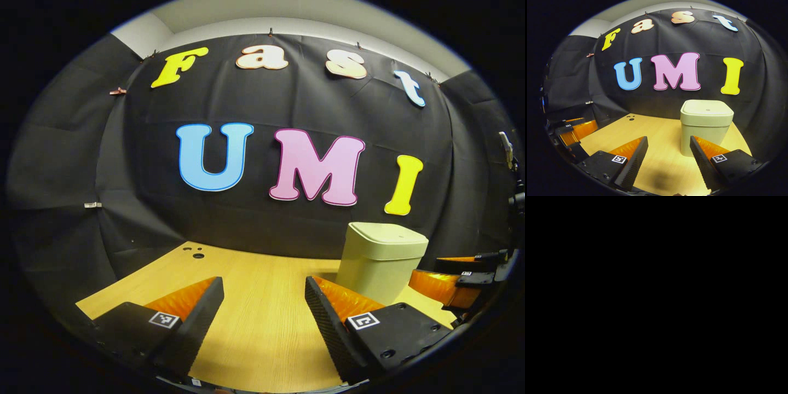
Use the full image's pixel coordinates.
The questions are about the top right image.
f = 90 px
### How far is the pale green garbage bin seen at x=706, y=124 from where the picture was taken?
23.3 cm

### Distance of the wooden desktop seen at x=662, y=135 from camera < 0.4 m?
no

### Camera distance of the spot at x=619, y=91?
81.8 cm

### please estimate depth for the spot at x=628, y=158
7.4 cm

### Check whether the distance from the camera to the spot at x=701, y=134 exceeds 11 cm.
yes

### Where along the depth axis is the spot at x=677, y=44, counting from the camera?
49.1 cm

